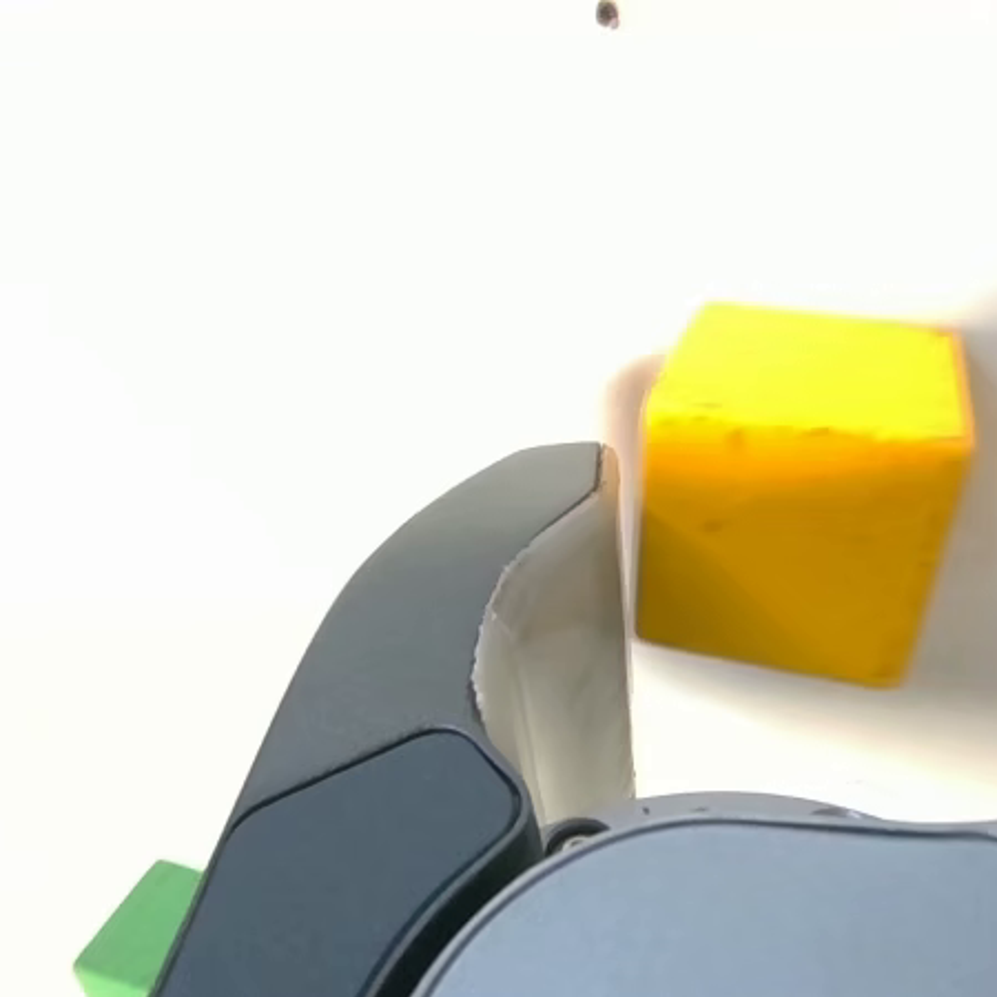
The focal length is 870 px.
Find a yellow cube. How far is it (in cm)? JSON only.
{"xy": [809, 437], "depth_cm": 10.6}
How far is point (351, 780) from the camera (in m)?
0.071
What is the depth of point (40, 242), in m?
0.168
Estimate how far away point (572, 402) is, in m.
0.154
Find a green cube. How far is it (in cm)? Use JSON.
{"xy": [116, 969], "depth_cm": 26.6}
